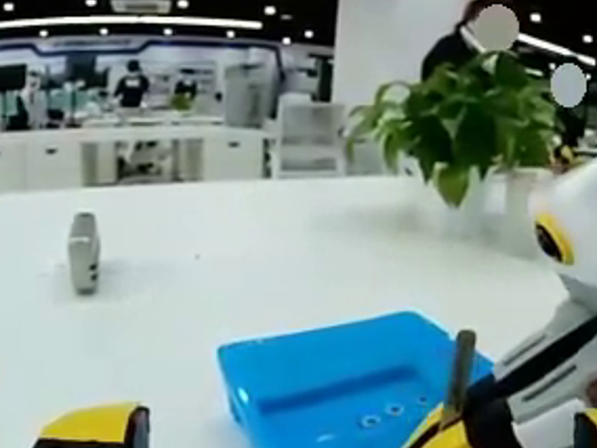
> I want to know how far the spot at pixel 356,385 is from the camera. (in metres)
Approximately 0.33 meters.
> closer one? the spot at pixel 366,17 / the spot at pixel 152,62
Going with the spot at pixel 366,17.
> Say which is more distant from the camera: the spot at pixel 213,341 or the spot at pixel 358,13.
The spot at pixel 358,13 lies farther out.
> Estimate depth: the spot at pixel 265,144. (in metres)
Looks like 3.03 meters.
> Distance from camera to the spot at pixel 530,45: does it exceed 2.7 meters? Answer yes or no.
Yes.
